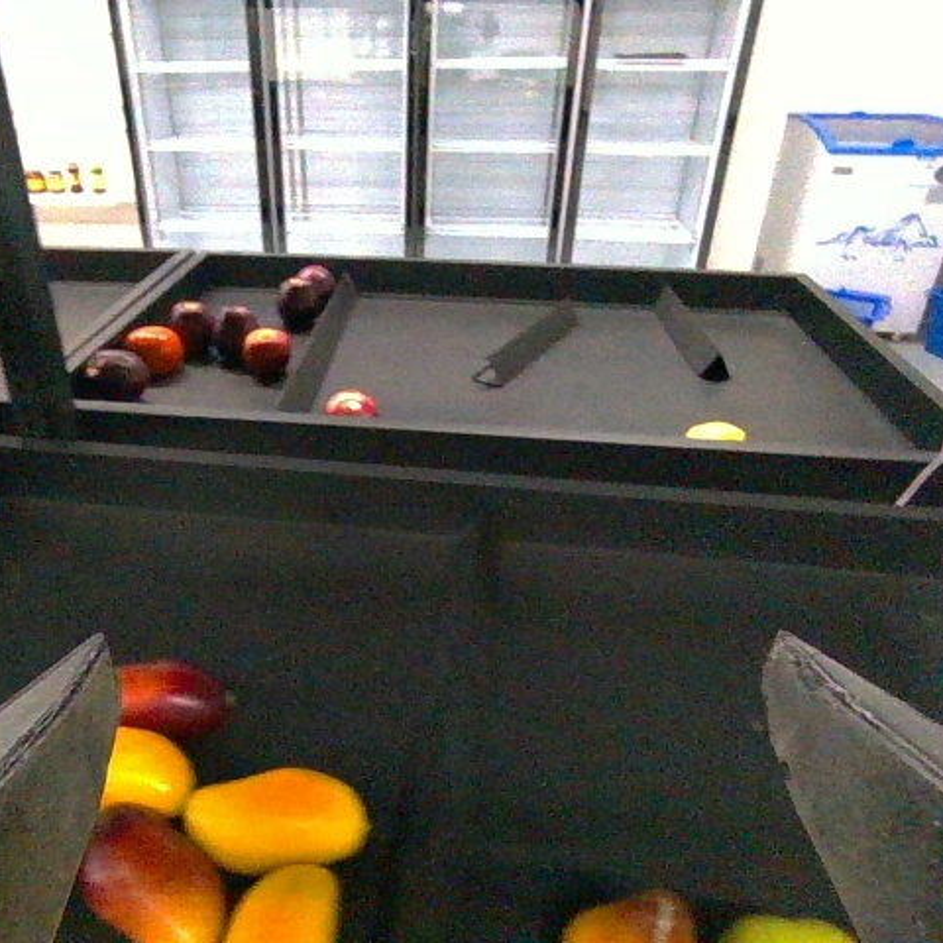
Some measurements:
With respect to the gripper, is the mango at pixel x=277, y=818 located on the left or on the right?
Left

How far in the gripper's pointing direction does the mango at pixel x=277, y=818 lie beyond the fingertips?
About 24.5cm

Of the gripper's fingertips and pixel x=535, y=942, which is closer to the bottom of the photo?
Pixel x=535, y=942

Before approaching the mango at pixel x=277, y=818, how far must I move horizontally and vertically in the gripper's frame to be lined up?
Left: 6.1cm, down: 36.4cm

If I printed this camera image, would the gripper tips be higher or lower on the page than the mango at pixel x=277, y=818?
Higher

